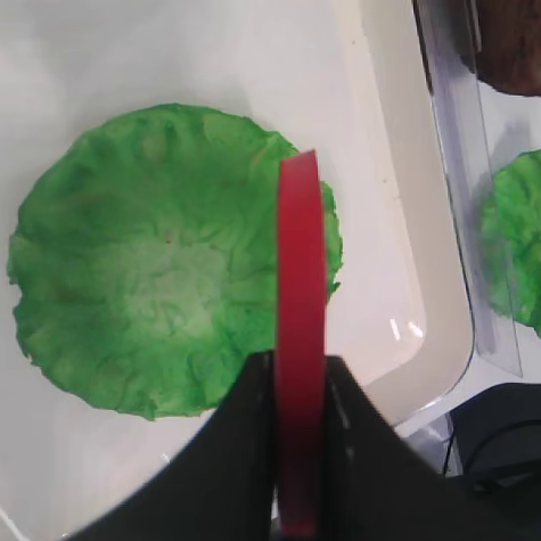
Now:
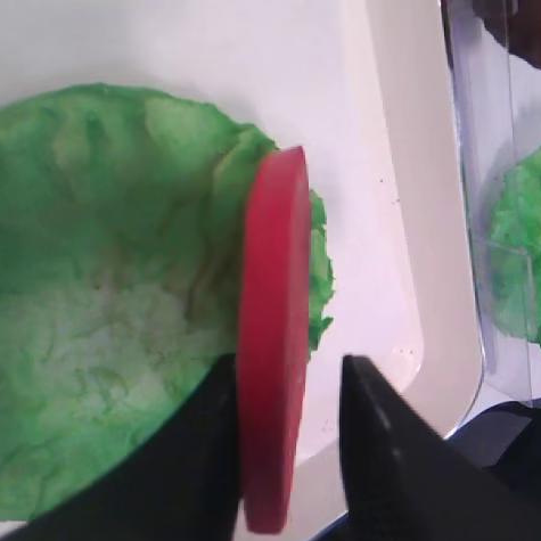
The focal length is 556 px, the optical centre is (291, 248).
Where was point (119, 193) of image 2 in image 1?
[184, 176]
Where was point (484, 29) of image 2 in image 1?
[462, 63]
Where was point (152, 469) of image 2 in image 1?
on the gripper
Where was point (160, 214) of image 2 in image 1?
[211, 193]
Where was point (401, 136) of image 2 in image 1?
[398, 145]
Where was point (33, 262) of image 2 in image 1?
[127, 221]
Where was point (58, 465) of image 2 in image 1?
[136, 371]
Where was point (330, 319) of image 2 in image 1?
[339, 283]
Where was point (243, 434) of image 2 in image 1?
on the gripper
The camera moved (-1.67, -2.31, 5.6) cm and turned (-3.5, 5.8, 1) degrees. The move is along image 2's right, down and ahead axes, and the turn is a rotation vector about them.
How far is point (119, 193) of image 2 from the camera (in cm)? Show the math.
In image 1: (184, 176)
Lens distortion: small
Without the rotation = (184, 176) rotated by (3.5, -5.8, -1) degrees = (121, 141)
Disparity in y = 141 − 193 = -52 px
Pixels from centre = 141 − 248 = -107 px
Depth = (focal length × move down − pixels from centre × move ahead) ÷ disparity = (556 × (-2.31) − (-107) × 5.6) ÷ (-52) = (-1284.36 − (-599.2)) ÷ (-52) = -685.16 ÷ (-52) = 13.2 cm
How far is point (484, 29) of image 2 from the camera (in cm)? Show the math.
In image 1: (462, 63)
Lens distortion: small
Without the rotation = (462, 63) rotated by (3.5, -5.8, -1) degrees = (402, 27)
Disparity in x = 402 − 484 = -82 px
Pixels from centre = 402 − 291 = 111 px
Depth = (focal length × move right − pixels from centre × move ahead) ÷ disparity = (556 × (-1.67) − 111 × 5.6) ÷ (-82) = (-928.52 − 621.6) ÷ (-82) = -1550.12 ÷ (-82) = 18.9 cm
